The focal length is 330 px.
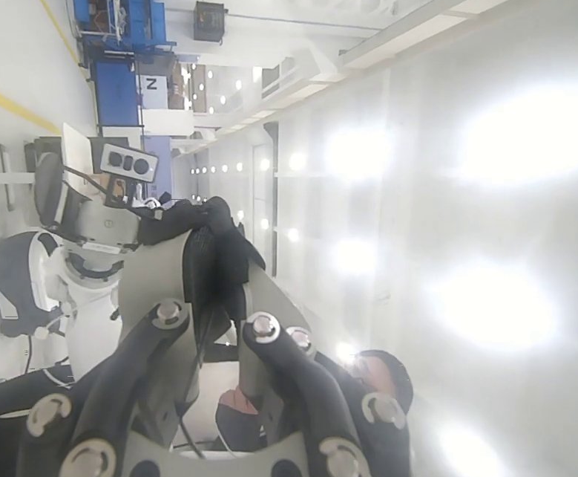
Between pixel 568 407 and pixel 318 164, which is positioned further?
pixel 318 164

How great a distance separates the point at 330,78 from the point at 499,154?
2.168 m

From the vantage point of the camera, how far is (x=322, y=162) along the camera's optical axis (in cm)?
514.3

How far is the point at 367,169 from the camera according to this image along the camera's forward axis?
13.571 ft

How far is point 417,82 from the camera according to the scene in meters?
3.580

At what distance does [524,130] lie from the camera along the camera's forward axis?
2.450 meters

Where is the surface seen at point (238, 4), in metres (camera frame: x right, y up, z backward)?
(-0.720, 3.074, -4.339)

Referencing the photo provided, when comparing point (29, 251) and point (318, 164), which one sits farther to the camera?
point (318, 164)

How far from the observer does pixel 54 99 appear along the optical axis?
3315mm

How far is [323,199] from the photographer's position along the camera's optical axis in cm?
523.9

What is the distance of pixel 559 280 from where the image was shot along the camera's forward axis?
2578 millimetres

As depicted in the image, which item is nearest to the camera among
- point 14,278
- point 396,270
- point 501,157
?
point 14,278

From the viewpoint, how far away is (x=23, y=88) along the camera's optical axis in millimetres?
2372

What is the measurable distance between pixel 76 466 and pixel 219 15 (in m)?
5.150

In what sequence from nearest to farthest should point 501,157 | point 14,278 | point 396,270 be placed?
point 14,278, point 501,157, point 396,270

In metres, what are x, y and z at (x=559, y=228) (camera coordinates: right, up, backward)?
(1.704, 0.062, -2.571)

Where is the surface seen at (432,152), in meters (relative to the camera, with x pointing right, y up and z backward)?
(1.255, 0.788, -3.393)

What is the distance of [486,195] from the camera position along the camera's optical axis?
9.892 feet

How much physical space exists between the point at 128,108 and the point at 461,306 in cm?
568.3

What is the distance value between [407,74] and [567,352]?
2.708 meters

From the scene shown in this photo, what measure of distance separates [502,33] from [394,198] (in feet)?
5.102

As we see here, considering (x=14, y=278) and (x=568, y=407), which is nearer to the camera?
(x=14, y=278)

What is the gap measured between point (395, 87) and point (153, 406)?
13.784ft
